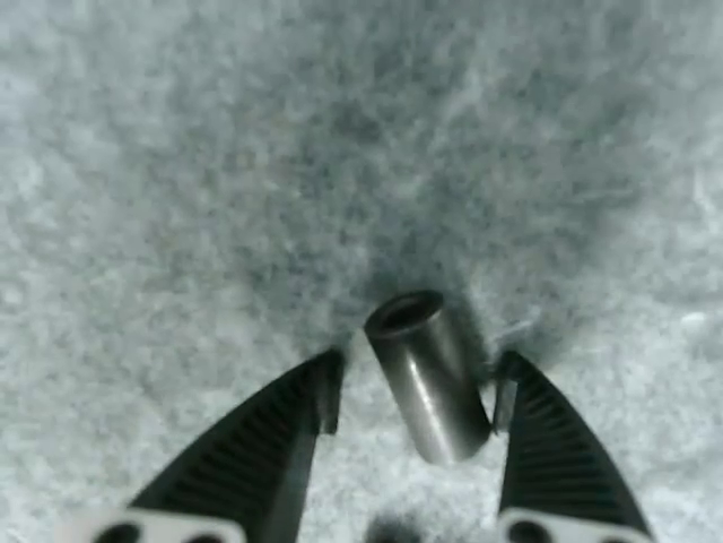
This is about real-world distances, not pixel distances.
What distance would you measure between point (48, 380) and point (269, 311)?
0.163 ft

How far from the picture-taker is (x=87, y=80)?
85 millimetres

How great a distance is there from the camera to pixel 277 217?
95 millimetres

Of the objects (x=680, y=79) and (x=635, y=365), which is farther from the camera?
(x=635, y=365)

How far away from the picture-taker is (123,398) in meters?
0.109

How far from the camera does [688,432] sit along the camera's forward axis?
11.7 centimetres

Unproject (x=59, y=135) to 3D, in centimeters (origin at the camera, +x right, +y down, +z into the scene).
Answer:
(-5.5, -2.4, 8.8)

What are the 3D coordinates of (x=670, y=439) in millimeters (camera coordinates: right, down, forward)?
(68, 39, 117)

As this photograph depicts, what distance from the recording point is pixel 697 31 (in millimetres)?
85

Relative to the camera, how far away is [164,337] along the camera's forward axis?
0.341 ft

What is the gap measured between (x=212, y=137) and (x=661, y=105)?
0.079 m

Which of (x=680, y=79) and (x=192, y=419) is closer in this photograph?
(x=680, y=79)

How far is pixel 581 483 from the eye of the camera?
83 millimetres

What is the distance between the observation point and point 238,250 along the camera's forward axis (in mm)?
97

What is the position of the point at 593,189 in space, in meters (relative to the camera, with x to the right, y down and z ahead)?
(0.041, -0.015, 0.095)

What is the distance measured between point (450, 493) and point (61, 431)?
0.089m

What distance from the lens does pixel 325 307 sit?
0.336ft

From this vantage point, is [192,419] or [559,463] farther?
[192,419]

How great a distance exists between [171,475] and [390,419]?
0.048 meters

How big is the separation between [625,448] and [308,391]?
0.245 ft

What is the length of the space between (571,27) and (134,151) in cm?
7.7
